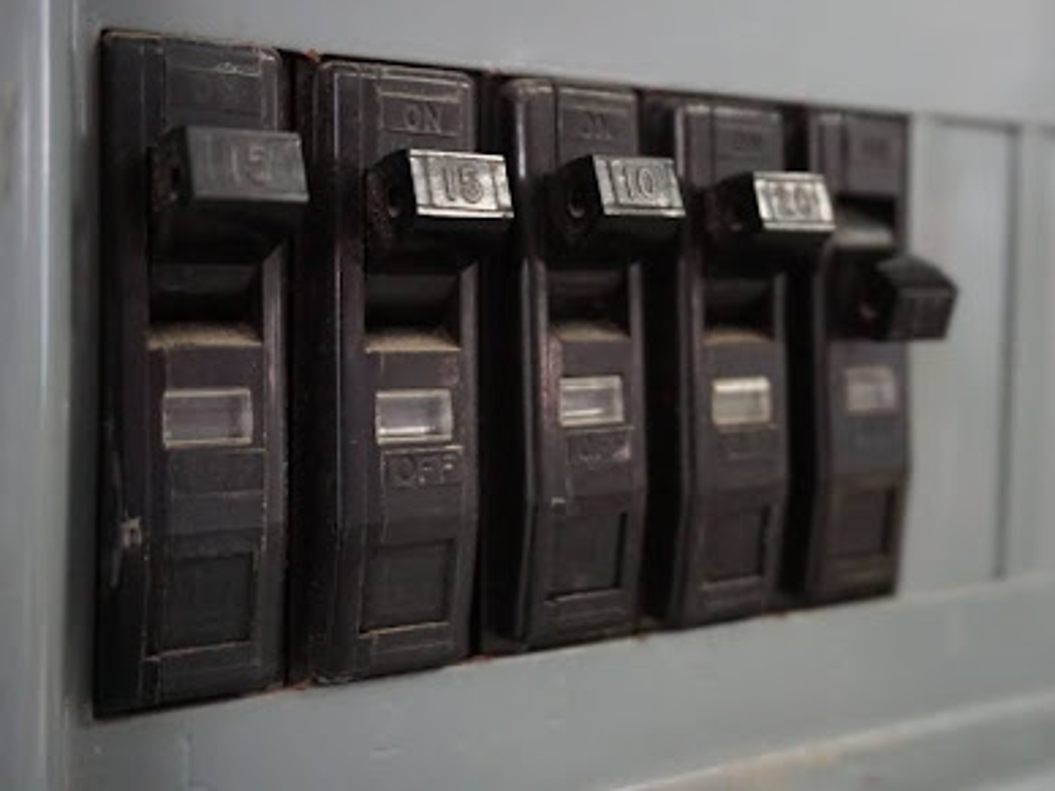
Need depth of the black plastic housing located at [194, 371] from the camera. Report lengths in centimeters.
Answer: roughly 22 centimeters
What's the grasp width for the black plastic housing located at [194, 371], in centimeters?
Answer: roughly 2 centimeters
